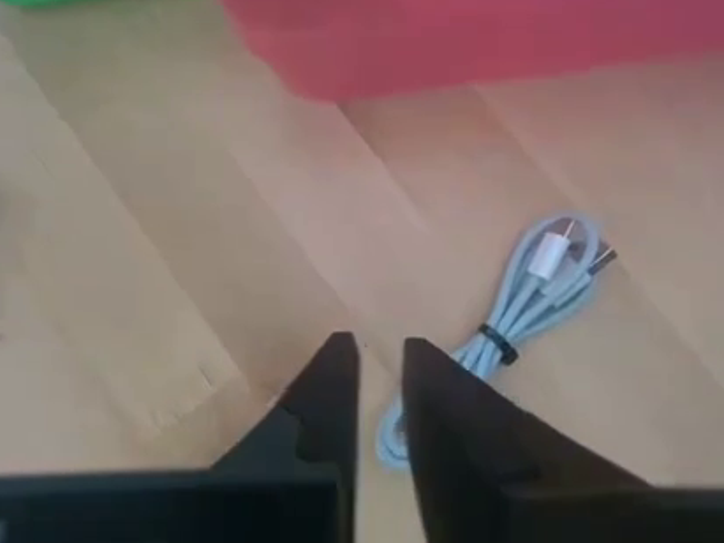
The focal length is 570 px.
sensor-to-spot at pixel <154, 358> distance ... 8 in
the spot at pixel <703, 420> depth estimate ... 8 in
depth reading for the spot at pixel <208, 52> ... 9 in
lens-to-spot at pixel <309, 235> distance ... 9 in
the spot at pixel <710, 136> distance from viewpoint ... 9 in
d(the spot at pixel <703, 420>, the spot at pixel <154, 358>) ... 8 in
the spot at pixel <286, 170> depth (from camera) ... 9 in
